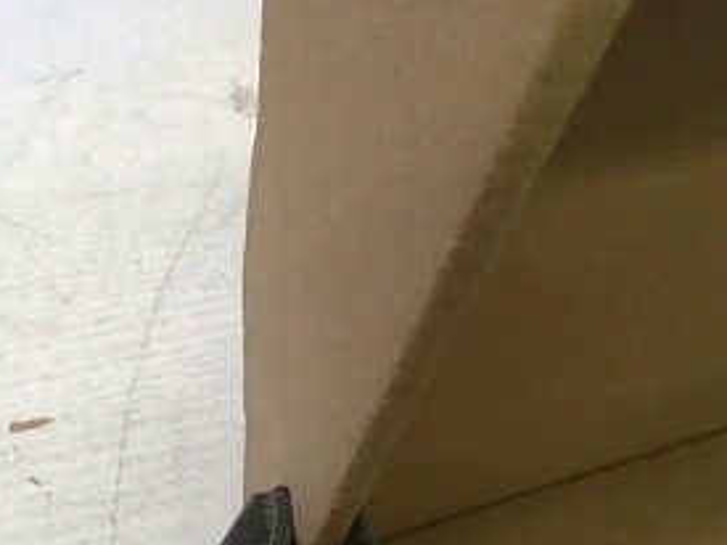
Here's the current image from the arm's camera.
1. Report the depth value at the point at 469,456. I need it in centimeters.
21.9 cm or so.
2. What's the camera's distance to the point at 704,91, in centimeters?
It's about 17.2 cm away.
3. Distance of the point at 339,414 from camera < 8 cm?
Nope
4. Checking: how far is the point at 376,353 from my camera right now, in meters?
Depth: 0.102 m.
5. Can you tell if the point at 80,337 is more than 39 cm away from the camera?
Nope
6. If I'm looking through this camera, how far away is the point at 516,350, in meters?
Roughly 0.200 m from the viewpoint.
